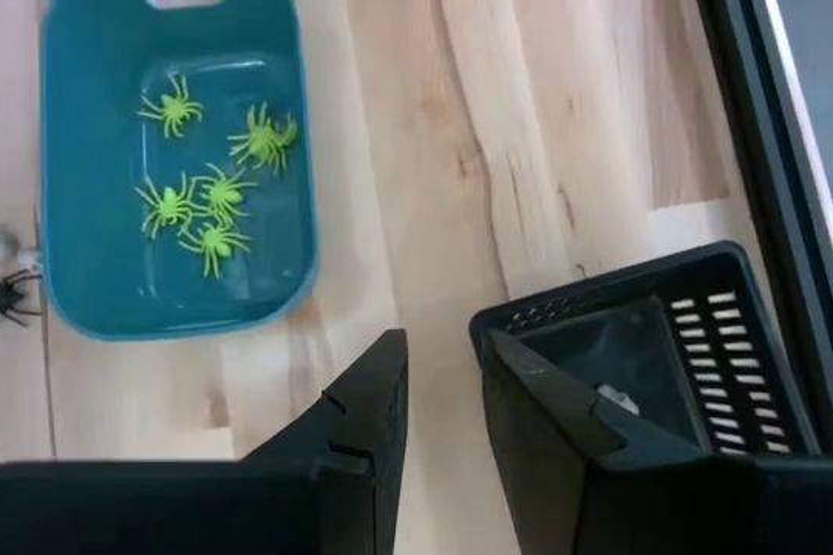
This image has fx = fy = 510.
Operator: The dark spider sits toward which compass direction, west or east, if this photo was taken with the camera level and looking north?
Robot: west
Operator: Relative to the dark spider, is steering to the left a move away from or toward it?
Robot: toward
